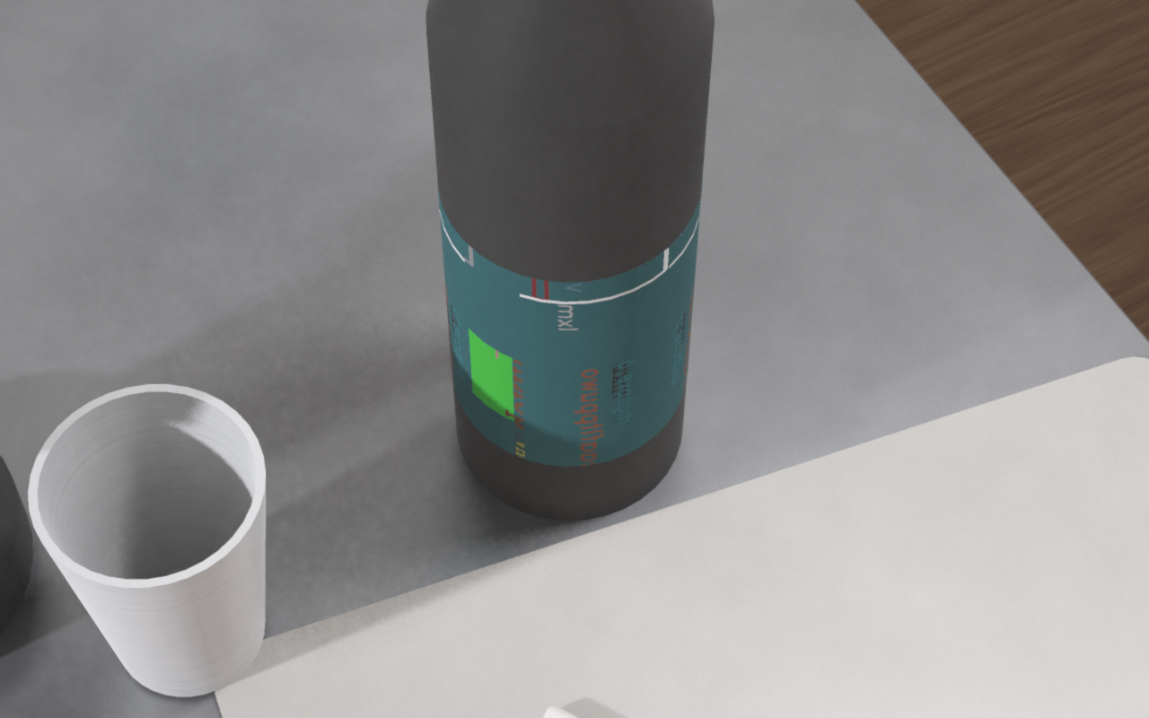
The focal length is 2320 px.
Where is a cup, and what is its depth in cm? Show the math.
Location: (155, 519)
Edge pixels: (41, 540), (265, 540)
Size in pixels = 265 - 41 = 224 px
Physical size ≈ 7.3 cm
Distance from the camera = focal length · physical size / size in pixels = 2320 · 7.3 / 224 = 75.6 cm
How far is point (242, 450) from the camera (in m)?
0.78
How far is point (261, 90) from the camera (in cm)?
99.3
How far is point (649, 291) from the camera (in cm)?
76.6
